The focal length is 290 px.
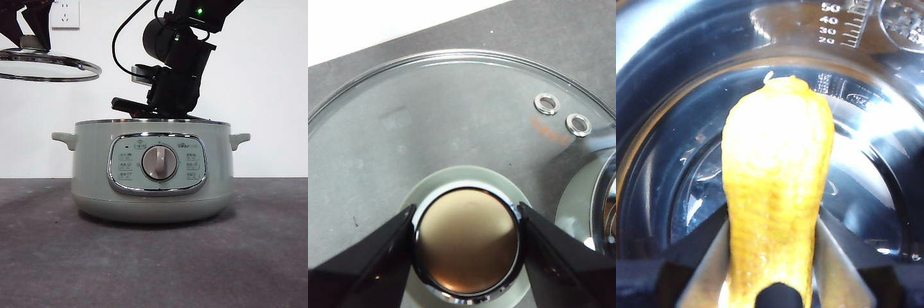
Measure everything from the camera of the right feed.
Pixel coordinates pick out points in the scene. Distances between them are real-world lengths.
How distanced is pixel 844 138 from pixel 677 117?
0.106 meters

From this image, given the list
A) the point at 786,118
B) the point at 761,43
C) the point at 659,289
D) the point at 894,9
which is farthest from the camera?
the point at 761,43

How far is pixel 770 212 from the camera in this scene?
0.097 metres

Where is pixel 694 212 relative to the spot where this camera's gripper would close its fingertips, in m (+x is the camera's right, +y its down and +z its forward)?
(-0.052, 0.008, 0.065)

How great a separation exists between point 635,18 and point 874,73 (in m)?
0.125

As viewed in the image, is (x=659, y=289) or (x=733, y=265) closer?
(x=659, y=289)

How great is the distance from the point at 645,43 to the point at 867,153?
0.460 ft

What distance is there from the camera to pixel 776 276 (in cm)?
10.0

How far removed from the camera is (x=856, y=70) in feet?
0.551

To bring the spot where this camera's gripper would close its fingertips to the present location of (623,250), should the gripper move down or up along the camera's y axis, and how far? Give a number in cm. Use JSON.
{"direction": "down", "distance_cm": 2.7}

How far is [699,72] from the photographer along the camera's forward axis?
164 millimetres

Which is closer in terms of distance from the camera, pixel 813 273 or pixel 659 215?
pixel 813 273

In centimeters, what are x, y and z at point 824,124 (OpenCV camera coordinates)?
(1.8, -1.0, 9.8)

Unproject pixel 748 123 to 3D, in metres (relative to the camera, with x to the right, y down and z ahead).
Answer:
(-0.007, -0.010, 0.093)

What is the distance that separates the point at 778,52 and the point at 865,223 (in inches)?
4.57

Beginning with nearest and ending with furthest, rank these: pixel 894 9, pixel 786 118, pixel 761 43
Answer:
pixel 786 118 < pixel 894 9 < pixel 761 43

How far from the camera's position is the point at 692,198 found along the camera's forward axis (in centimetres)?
19.0

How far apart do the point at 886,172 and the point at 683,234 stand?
0.448 ft

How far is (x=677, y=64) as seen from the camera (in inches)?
6.06

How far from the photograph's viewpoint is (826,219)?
0.108 m

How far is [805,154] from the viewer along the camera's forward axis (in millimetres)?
95

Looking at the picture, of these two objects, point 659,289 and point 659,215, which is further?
point 659,215

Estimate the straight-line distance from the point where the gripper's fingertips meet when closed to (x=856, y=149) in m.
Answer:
0.088

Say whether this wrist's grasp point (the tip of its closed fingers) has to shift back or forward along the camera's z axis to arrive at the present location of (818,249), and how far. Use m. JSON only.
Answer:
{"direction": "back", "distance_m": 0.029}

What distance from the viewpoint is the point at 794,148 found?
0.308 feet

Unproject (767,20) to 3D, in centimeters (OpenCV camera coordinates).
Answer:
(-0.1, -6.8, 14.6)

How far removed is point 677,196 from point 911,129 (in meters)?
0.151
